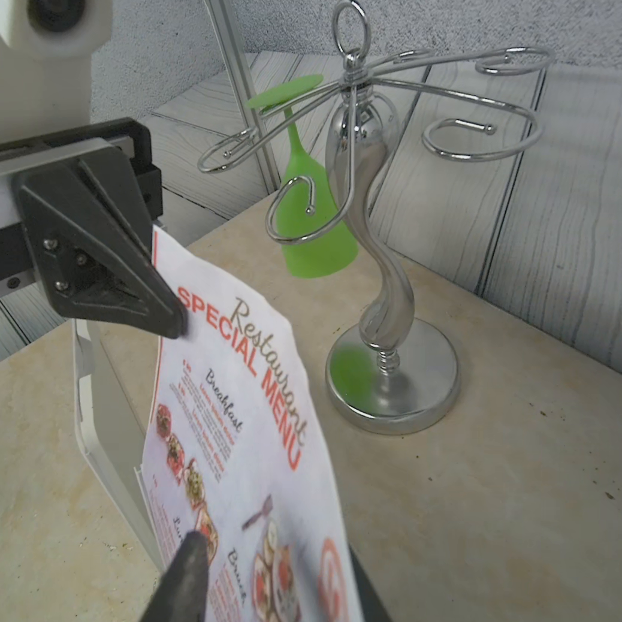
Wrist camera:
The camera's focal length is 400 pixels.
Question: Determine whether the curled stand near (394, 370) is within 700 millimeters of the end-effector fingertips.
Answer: yes

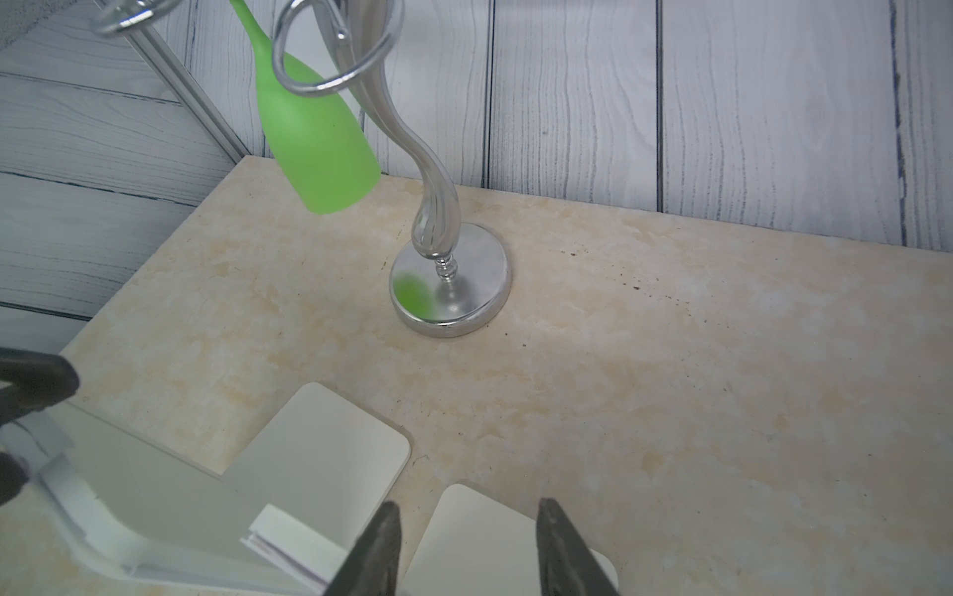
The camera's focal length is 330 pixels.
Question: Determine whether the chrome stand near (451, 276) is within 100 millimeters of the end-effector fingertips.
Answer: no

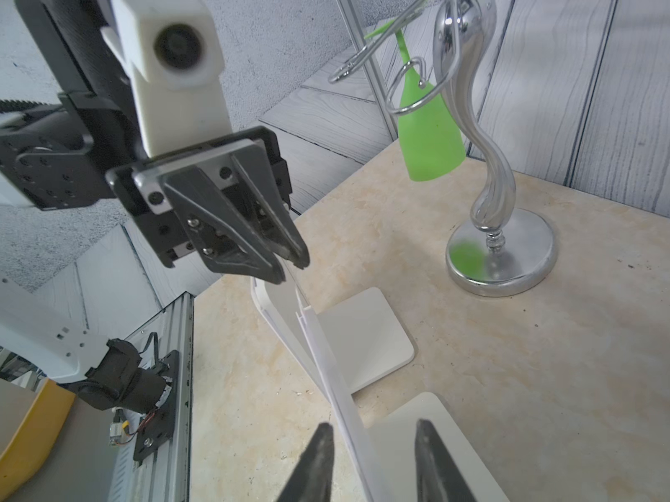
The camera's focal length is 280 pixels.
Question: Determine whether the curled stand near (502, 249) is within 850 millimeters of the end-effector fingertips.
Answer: yes

